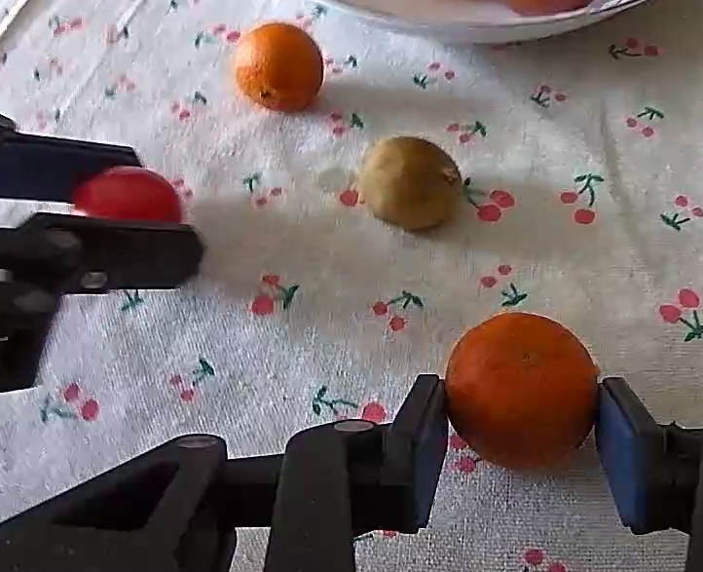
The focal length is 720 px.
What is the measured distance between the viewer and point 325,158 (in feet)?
0.745

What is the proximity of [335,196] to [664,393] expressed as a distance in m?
0.112

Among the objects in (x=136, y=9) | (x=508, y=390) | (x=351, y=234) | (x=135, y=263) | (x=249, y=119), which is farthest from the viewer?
(x=136, y=9)

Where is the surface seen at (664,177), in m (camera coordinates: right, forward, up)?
(0.094, 0.202, 0.032)

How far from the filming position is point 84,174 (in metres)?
0.204

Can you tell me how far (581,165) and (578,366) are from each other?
0.312 ft

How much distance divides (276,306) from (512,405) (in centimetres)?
8.8

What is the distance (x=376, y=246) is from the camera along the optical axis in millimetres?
207

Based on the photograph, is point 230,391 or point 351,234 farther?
point 351,234

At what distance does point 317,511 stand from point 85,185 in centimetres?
15.0

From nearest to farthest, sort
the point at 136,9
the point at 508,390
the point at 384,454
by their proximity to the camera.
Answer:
the point at 384,454, the point at 508,390, the point at 136,9

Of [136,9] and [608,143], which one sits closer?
[608,143]

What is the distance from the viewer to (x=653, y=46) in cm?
23.3

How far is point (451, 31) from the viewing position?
0.690ft

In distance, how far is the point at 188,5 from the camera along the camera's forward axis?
0.917 feet

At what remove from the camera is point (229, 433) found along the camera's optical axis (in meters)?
0.184

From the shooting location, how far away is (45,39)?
0.282m

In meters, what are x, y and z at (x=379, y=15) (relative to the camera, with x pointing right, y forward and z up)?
(0.006, 0.215, 0.084)

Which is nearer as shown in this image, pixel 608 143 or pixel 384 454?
pixel 384 454

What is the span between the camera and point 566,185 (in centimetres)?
20.7

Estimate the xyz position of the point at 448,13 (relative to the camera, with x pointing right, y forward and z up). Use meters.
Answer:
(0.033, 0.246, 0.098)

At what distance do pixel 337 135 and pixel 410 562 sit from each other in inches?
5.32
